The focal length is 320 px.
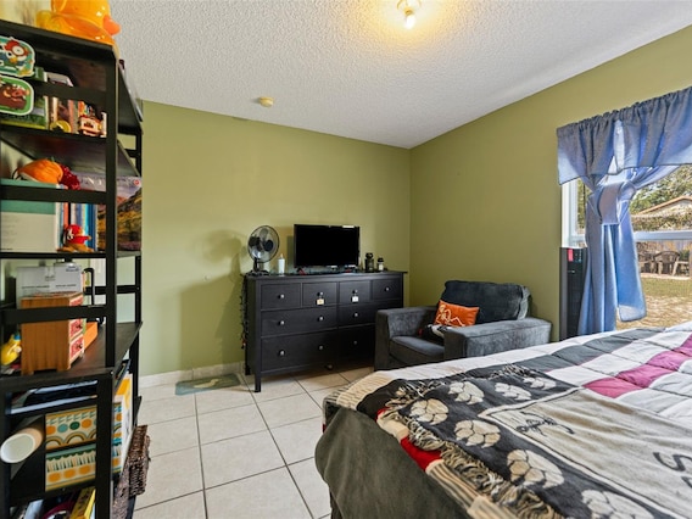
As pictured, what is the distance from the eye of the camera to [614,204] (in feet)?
6.73

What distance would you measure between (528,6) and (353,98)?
1.34m

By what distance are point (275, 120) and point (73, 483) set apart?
9.74 ft

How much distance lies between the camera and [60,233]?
1162 millimetres

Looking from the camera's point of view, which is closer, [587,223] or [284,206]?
[587,223]

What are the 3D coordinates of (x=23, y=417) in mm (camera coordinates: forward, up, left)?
(959, -465, 949)

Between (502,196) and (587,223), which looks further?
(502,196)

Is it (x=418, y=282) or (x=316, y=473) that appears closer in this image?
(x=316, y=473)

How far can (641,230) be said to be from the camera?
2108 mm

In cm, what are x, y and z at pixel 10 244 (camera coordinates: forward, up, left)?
(96, 5, 99)

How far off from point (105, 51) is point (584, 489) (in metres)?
1.70

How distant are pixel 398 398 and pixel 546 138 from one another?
8.10ft

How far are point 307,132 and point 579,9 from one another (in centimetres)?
238

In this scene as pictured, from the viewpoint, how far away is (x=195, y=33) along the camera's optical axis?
6.19 feet

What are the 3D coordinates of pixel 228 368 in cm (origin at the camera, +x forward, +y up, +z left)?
(312, -105, 113)

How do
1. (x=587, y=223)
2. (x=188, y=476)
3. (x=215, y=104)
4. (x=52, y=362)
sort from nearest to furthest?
1. (x=52, y=362)
2. (x=188, y=476)
3. (x=587, y=223)
4. (x=215, y=104)

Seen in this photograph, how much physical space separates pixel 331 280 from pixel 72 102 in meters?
2.19

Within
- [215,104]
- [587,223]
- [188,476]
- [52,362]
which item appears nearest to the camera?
[52,362]

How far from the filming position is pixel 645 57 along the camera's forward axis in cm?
198

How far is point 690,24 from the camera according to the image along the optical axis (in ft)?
5.86

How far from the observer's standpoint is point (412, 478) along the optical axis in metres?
0.84

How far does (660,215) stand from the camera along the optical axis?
2.03 m

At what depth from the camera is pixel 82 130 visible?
3.64 feet
